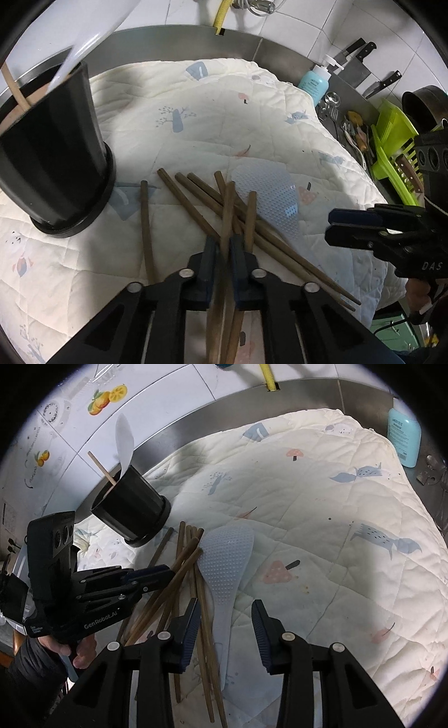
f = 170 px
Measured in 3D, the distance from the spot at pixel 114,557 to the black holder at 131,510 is 0.140 metres.
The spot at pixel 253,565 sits 0.170 metres from the camera.
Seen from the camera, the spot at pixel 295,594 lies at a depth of 0.137 metres.
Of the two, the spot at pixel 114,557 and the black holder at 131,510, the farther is the spot at pixel 114,557.
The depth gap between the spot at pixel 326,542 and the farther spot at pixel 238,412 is 0.109 metres.
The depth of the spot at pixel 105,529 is 0.403 metres.
